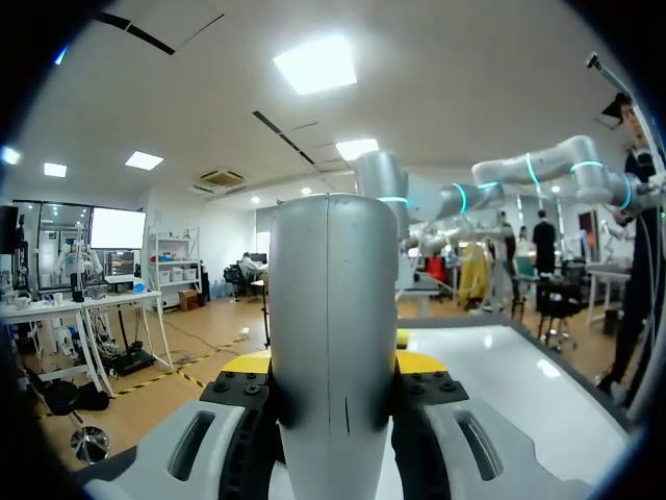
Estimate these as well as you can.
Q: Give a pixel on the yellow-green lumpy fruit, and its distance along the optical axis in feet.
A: Not in the image.
Q: Give the pixel coordinates of a probe.
A: (x=333, y=314)
